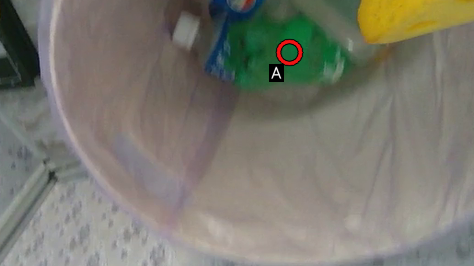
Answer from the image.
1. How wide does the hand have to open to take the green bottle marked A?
~0.057 m.
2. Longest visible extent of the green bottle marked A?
~0.111 m.
